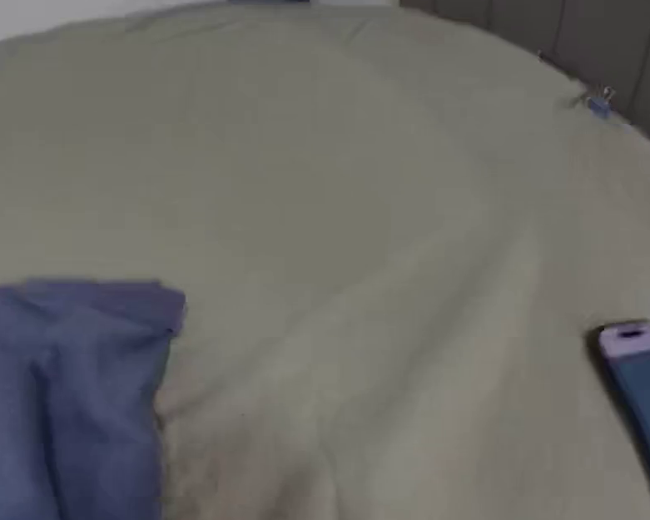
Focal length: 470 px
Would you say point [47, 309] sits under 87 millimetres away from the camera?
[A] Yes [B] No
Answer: B
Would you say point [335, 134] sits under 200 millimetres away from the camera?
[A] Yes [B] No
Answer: B
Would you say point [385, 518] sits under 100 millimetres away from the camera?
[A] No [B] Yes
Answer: A
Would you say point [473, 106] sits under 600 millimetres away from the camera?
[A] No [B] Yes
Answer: B
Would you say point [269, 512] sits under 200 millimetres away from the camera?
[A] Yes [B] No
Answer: A
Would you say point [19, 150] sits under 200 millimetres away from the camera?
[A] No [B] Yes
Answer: A
